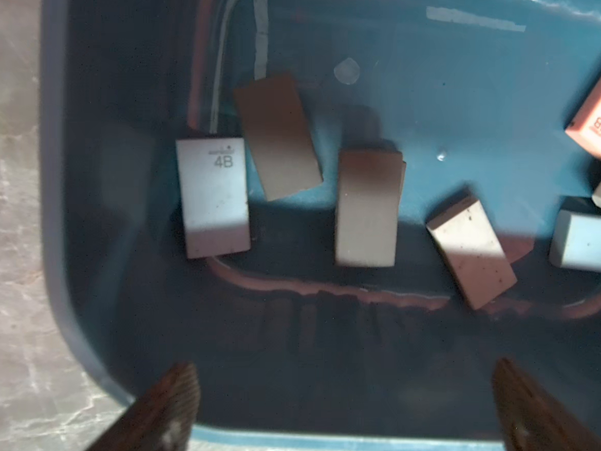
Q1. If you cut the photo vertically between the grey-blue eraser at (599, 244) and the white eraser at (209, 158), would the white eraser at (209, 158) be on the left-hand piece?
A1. yes

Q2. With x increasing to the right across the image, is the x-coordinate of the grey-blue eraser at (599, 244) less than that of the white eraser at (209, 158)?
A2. no

